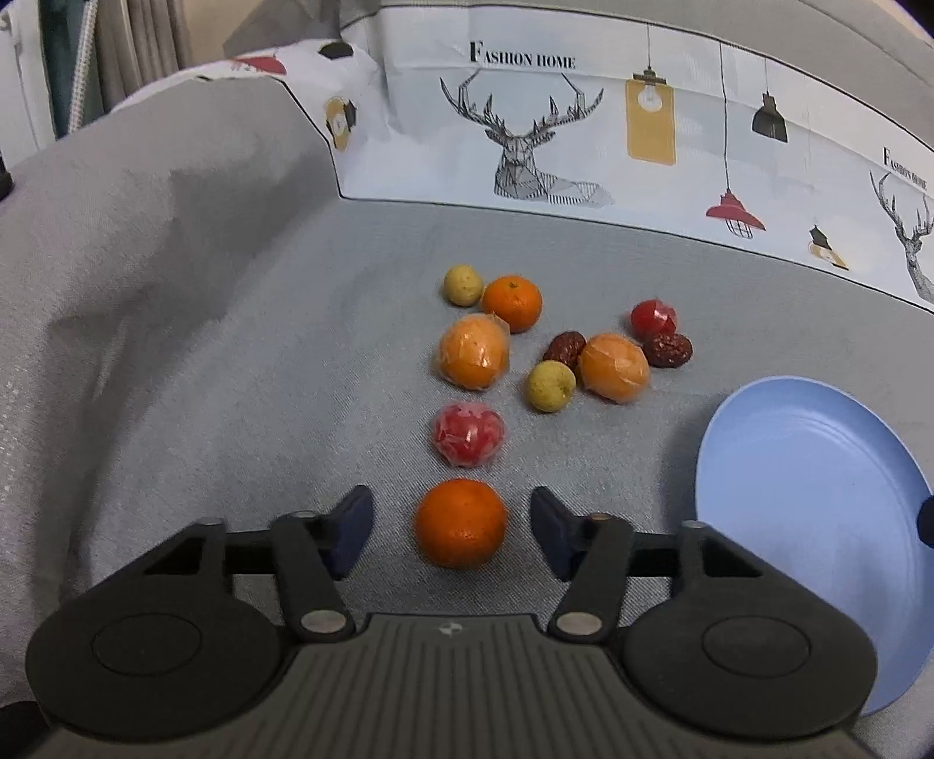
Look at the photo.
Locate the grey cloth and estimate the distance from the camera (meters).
(234, 351), 0.257 meters

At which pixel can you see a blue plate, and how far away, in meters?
(812, 526), 0.164 meters

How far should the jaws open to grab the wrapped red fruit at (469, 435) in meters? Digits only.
0.033

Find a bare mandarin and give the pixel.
(462, 523)

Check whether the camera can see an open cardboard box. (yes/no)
no

